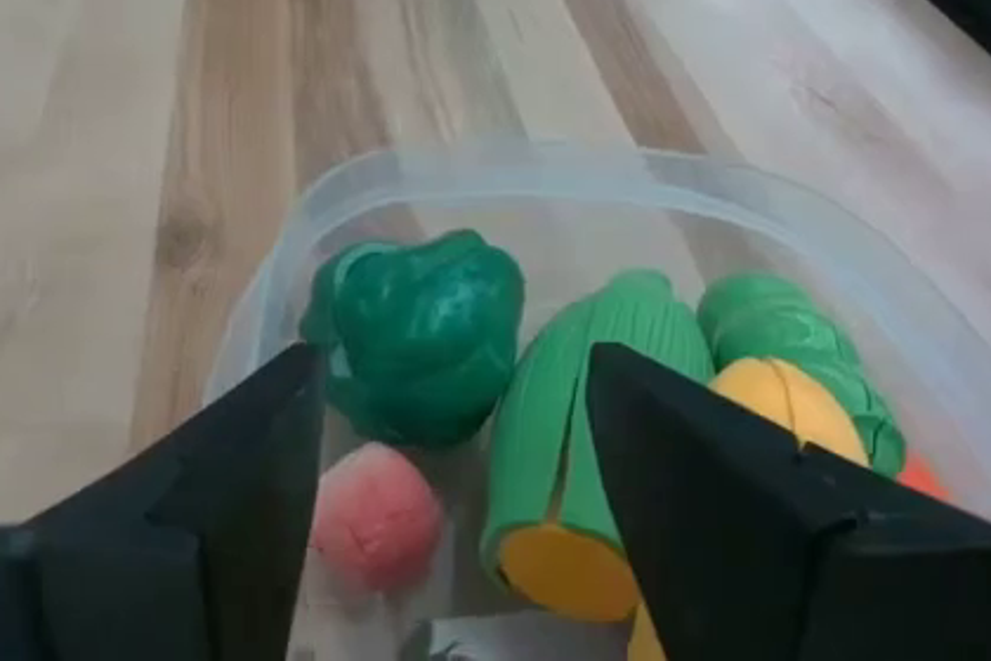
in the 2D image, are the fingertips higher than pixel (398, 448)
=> yes
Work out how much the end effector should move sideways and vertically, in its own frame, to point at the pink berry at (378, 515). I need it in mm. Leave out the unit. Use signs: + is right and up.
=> -12, -49
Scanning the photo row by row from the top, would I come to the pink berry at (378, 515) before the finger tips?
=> no
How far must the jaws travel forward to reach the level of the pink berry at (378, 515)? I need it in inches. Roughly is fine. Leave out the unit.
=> 1
